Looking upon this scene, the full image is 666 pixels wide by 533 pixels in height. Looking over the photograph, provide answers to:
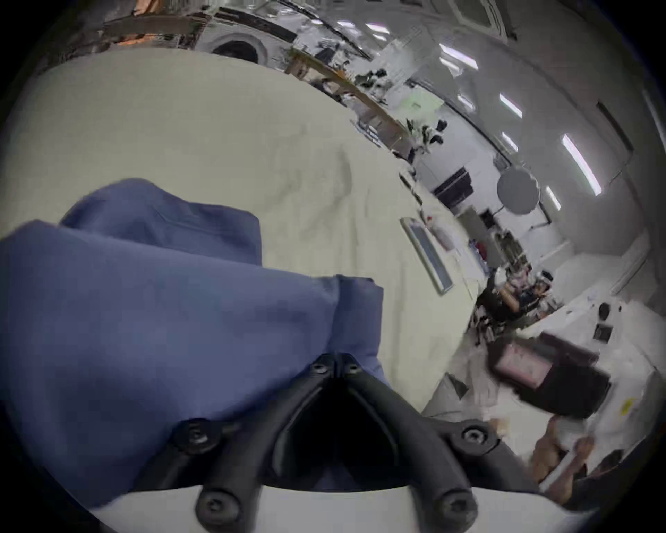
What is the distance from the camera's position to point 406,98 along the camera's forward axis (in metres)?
3.81

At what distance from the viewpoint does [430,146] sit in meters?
3.22

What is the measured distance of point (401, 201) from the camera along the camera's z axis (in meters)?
0.41

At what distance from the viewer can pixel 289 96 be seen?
380 millimetres

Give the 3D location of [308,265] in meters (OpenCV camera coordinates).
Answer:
(-0.019, -0.001, 0.152)

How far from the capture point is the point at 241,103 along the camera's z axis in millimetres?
219

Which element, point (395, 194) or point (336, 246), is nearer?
point (336, 246)

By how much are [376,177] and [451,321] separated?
1.037 feet

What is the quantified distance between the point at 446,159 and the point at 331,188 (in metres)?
5.13

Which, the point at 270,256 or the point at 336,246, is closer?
the point at 270,256

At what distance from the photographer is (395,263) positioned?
9.69 inches

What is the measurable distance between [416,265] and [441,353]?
0.441 ft

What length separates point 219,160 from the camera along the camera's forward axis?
14.1 cm

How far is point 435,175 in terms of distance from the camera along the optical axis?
409.6cm

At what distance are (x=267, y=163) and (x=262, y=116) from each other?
0.14 metres

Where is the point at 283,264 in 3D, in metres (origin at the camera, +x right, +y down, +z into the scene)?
(-0.036, -0.002, 0.138)

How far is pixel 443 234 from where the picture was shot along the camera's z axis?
1.446 feet

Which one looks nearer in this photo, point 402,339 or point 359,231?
point 402,339

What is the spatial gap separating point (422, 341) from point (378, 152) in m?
0.61

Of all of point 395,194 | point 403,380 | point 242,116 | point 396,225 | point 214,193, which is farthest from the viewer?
point 395,194

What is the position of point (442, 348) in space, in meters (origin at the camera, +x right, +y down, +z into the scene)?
(0.151, 0.113, 0.231)

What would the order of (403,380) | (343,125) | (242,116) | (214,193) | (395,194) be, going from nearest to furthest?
1. (214,193)
2. (403,380)
3. (242,116)
4. (395,194)
5. (343,125)

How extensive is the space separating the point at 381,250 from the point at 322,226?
8.8 cm
